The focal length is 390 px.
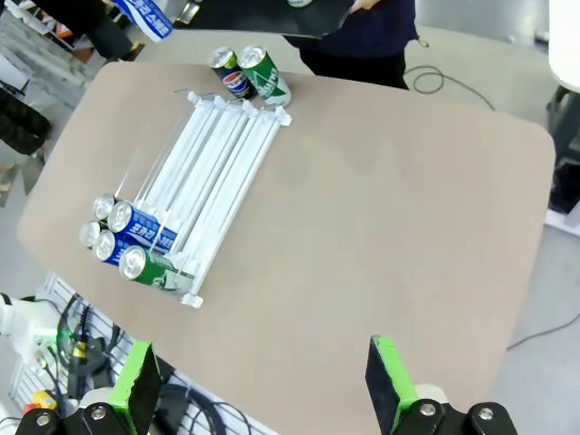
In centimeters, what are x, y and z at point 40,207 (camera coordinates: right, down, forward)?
(-68.4, -3.0, 91.4)

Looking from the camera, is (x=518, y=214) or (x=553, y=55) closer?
(x=518, y=214)

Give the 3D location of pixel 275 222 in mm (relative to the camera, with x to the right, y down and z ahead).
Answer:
(-24, 9, 638)

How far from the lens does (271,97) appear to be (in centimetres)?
68.1

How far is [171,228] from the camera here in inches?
27.26

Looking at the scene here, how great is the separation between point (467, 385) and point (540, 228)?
24.8 centimetres

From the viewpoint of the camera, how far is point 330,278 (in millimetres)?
575

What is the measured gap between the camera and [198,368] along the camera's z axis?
1.961 feet

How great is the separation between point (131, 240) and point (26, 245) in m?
0.54

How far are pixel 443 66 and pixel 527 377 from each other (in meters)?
1.38

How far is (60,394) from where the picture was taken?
2.683 ft

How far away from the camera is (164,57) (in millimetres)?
2393

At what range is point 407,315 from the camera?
517 mm

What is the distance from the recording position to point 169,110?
0.83 metres

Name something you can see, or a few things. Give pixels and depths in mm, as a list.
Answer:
- rack [212, 164]: 720 mm

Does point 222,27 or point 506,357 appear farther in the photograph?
point 506,357

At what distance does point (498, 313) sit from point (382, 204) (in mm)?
238

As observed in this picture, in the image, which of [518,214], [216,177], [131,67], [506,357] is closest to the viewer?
[518,214]
